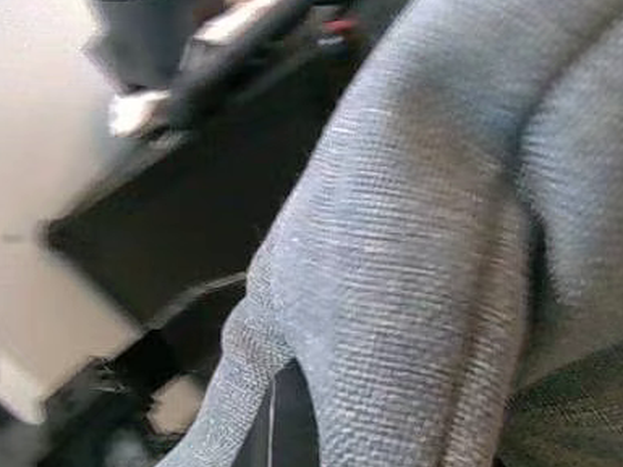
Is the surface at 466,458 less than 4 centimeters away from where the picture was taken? No.
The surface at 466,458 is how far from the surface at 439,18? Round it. 5 centimeters.
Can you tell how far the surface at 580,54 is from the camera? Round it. 7 centimeters.
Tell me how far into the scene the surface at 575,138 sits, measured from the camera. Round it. 7 centimeters.
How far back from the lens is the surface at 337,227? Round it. 7 centimeters.
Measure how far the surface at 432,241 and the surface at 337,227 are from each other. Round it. 1 centimeter.
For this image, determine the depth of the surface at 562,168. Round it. 7 centimeters.
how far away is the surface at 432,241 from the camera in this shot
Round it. 7 centimeters.
